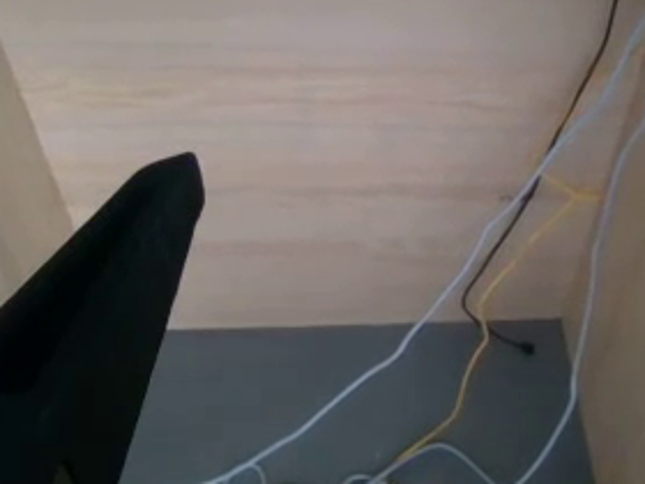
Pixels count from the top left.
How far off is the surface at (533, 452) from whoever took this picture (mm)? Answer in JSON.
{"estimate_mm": 1108}

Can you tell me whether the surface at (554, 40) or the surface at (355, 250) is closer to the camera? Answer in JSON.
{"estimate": "surface at (554, 40)"}

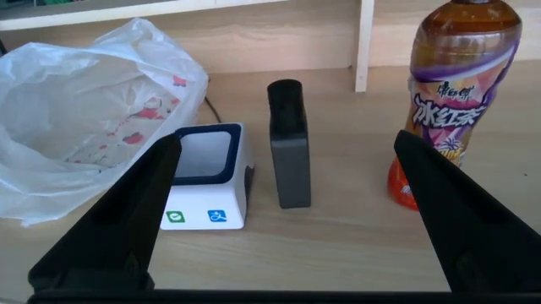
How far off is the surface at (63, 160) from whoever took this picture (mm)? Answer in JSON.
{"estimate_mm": 448}

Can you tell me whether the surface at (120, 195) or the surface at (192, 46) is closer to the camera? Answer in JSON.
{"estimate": "surface at (120, 195)"}

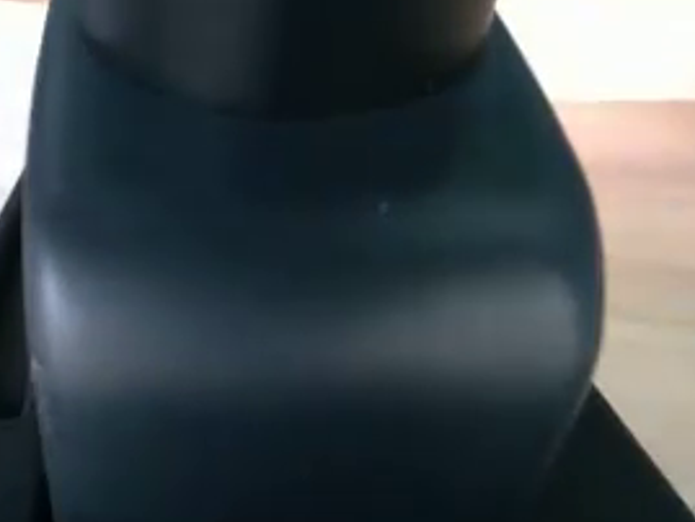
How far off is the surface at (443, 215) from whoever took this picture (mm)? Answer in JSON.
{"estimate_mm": 57}

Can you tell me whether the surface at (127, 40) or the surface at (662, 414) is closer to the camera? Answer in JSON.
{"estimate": "surface at (127, 40)"}

